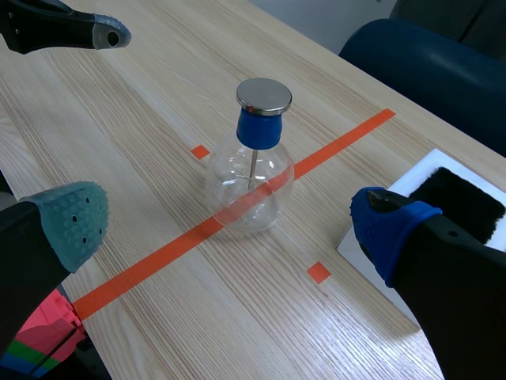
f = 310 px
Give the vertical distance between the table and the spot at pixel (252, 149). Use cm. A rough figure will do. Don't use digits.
Eleven centimetres

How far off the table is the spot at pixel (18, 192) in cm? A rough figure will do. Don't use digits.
Zero centimetres

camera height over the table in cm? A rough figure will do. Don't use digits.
Thirty-one centimetres

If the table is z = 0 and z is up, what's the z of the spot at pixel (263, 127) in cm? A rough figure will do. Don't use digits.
Fourteen centimetres

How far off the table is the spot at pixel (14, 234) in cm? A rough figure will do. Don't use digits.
Twenty-three centimetres

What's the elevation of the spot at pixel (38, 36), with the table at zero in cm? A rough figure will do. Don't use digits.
Eighteen centimetres

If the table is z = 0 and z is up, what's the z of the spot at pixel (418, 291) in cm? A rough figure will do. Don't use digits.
Twenty-three centimetres

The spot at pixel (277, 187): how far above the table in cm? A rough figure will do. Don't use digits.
Seven centimetres

